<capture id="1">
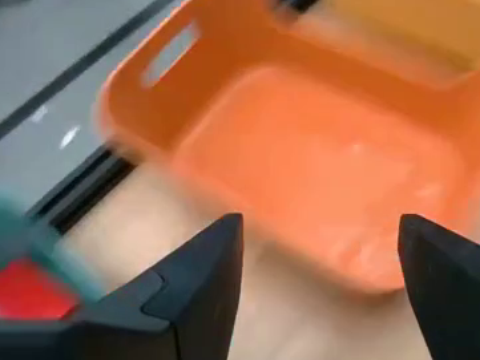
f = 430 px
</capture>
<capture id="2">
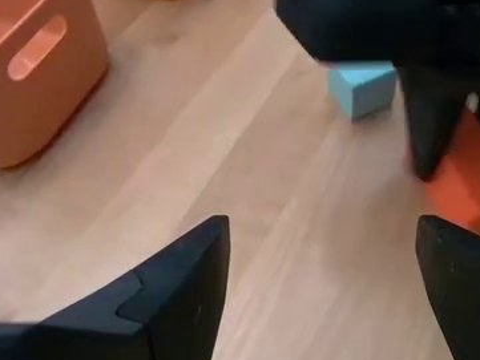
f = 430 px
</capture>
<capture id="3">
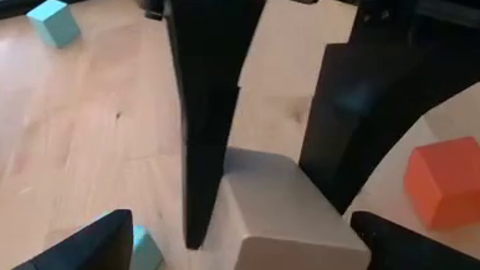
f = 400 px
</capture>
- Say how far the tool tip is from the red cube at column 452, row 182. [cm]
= 12.3
